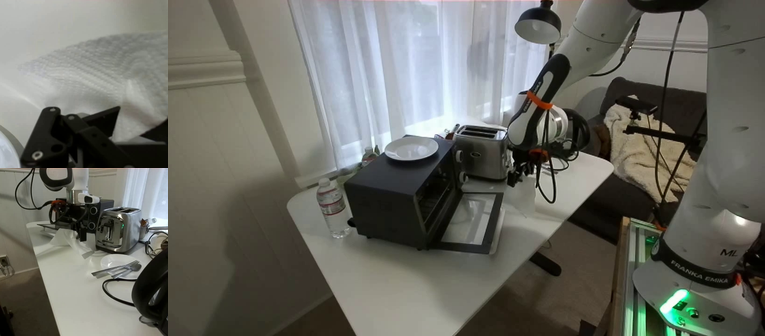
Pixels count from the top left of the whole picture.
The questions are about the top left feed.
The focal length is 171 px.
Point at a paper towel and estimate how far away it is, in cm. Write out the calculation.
Location: (128, 63)
Edge pixels: (122, 34), (154, 126)
Apparent span = √((154 - 122)² + (126 - 34)²) = 97 px
Real span ≈ 9.2 cm
Depth = focal length · real span / apparent span = 171 · 9.2 / 97 = 16.2 cm
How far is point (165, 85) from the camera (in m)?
0.17
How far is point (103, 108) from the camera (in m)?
0.19
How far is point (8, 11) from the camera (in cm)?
17.6
